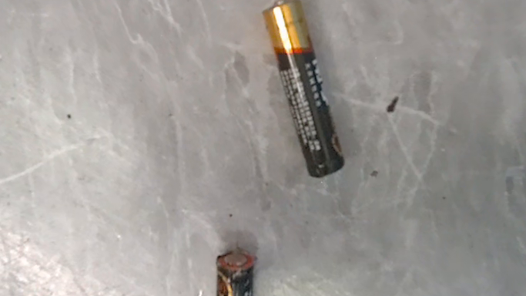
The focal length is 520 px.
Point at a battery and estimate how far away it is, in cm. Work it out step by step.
Location: (286, 15)
Edges: (280, 1), (327, 174)
Size in pixels = √((327 − 280)² + (174 − 1)²) = 179 px
Actual size ≈ 4.3 cm
Depth = focal length × actual size ÷ size in pixels = 520 × 4.3 ÷ 179 = 12.5 cm
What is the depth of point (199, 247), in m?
0.147
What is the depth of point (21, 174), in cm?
14.0
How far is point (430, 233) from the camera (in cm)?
15.1
